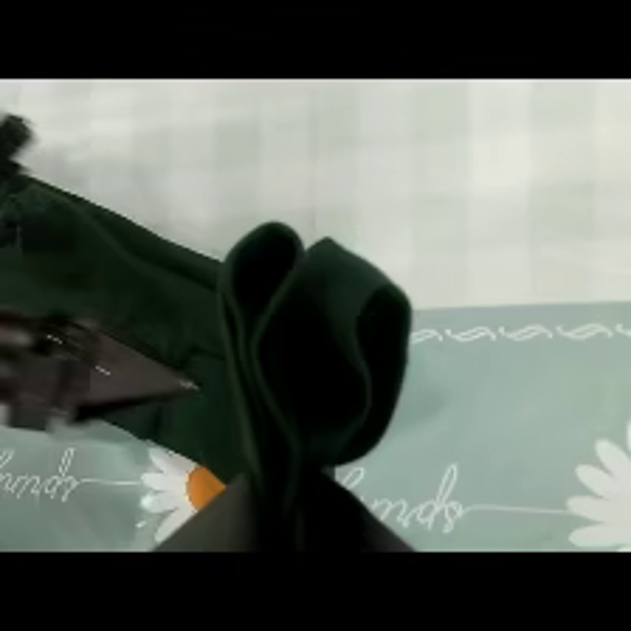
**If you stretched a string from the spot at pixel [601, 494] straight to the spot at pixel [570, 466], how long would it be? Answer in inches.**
I'd say 0.9 in.

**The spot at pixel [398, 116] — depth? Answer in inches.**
About 18.0 in.

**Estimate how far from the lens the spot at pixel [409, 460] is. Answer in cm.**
Depth: 44.6 cm.

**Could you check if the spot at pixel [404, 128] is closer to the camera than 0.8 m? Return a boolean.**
true

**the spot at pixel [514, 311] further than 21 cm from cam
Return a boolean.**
true

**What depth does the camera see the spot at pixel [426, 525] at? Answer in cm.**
Approximately 44.0 cm.

